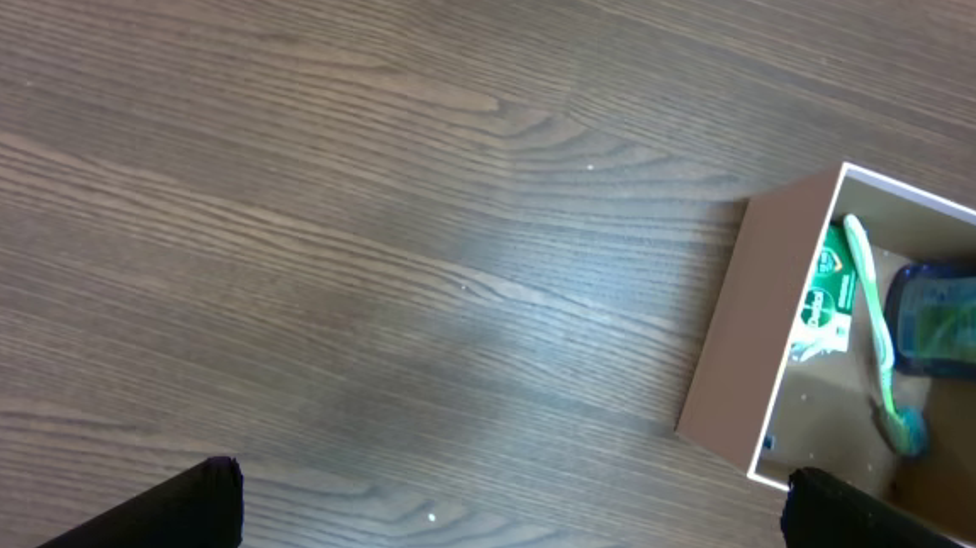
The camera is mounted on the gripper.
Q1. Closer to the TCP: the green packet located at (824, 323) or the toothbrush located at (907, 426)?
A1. The green packet

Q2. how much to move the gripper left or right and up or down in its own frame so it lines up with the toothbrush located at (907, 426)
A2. Right: 28.5 cm, then down: 19.2 cm

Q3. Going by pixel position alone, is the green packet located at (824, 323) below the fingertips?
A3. No

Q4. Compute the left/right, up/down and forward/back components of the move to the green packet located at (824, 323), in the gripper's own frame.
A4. Right: 21.3 cm, then down: 11.6 cm, then forward: 26.3 cm

